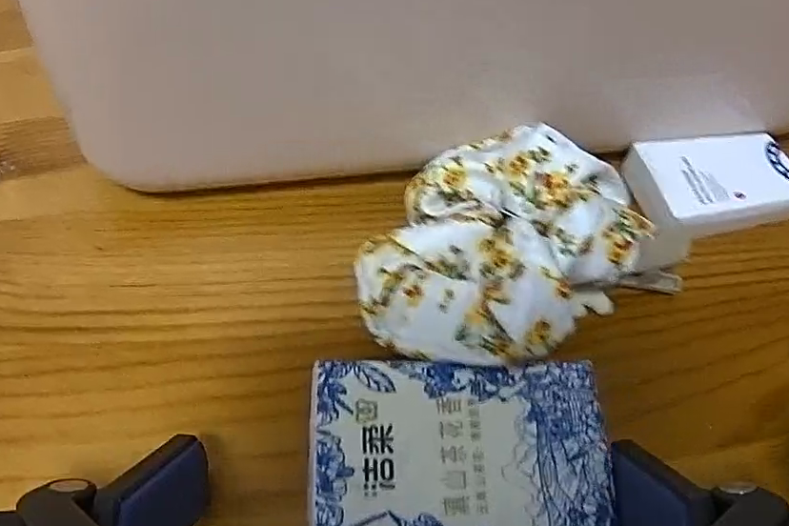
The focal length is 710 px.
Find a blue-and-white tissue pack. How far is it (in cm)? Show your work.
Pixel: (439, 466)
Edge pixels: (310, 470), (610, 465)
Span in pixels = √((610 - 310)² + (470 - 465)²) = 300 px
Actual span ≈ 6.1 cm
Distance from the camera = focal length × actual span / span in pixels = 710 × 6.1 / 300 = 14.4 cm
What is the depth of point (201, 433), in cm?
16.5
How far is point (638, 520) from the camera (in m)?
0.123
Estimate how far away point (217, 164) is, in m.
0.191
